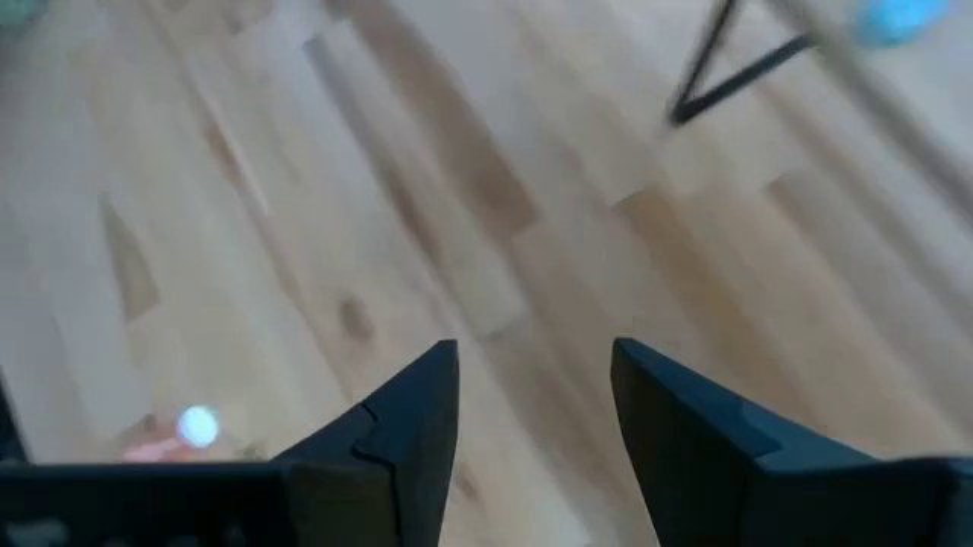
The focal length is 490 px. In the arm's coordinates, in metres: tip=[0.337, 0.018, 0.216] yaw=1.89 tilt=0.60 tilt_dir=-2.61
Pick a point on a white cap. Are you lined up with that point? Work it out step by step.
White cap: at (198, 426)
Spot straight below the gripper: (560, 379)
Offset right in the image ≈ -0.242 m
Offset up in the image ≈ -0.034 m
Image right, in the arm's axes = (cos(yaw), sin(yaw)) = (cos(1.89), sin(1.89)) = (-0.314, 0.949)
Image up, in the arm's axes = (-sin(yaw), cos(yaw)) = (-0.949, -0.314)
Move = offset right * image right + offset up * image up = -0.242 * (-0.314, 0.949) + (-0.034) * (-0.949, -0.314) = (0.108, -0.219) m
Target = tip + move = (0.337, 0.018) + (0.108, -0.219) = (0.445, -0.201) m
Distance to move = sqrt(0.108^2 + (-0.219)^2) = 0.244 m
Lined up (within 0.02 m)? 0.244 >= 0.02, so no
